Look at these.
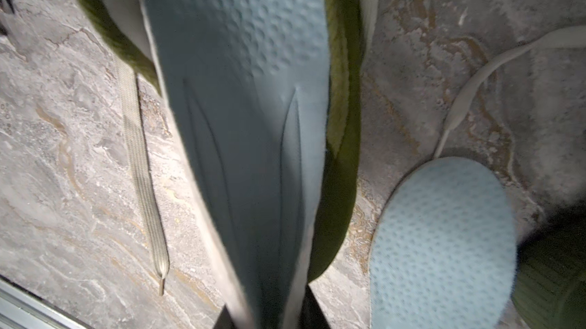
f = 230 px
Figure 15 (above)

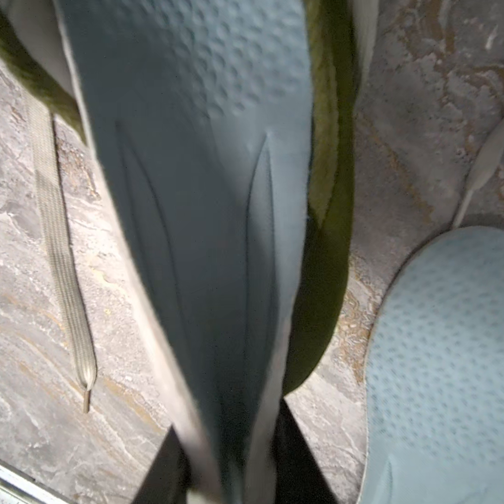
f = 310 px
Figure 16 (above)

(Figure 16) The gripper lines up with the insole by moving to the right.
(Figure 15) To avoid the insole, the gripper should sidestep left.
